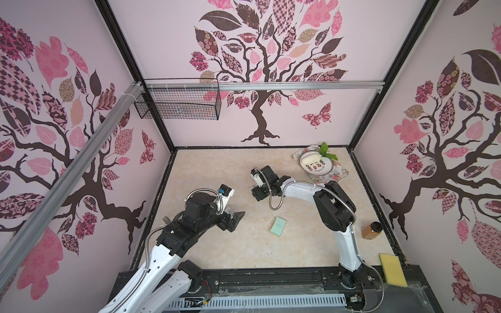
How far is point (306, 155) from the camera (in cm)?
115.8
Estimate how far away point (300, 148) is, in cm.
123.5
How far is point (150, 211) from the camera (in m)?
1.001
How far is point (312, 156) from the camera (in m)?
1.109
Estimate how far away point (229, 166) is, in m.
1.140
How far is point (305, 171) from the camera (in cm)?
108.4
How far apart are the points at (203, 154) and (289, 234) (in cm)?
71.0
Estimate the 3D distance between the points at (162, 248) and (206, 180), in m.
0.611
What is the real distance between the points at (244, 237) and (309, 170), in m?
0.524
